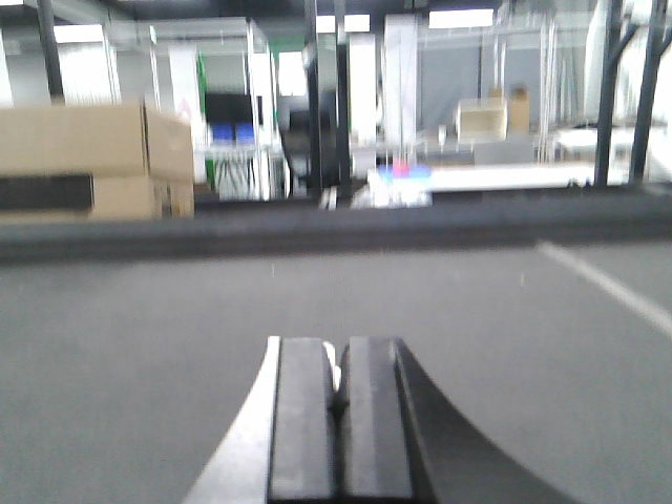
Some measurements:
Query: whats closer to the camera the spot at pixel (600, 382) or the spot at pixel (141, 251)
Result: The spot at pixel (600, 382)
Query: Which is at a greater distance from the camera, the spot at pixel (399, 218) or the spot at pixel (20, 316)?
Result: The spot at pixel (399, 218)
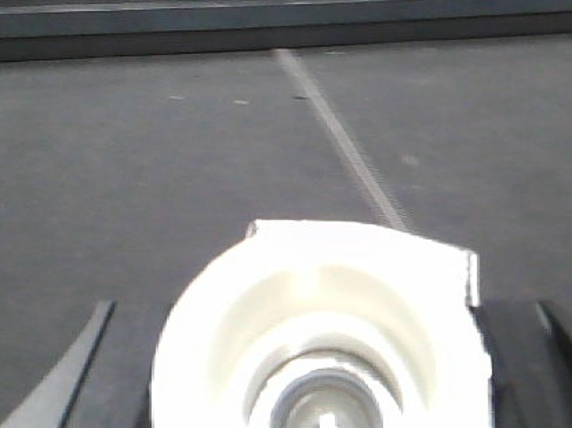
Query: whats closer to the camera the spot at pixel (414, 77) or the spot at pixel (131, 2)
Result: The spot at pixel (414, 77)
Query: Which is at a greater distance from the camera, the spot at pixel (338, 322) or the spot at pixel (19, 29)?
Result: The spot at pixel (19, 29)
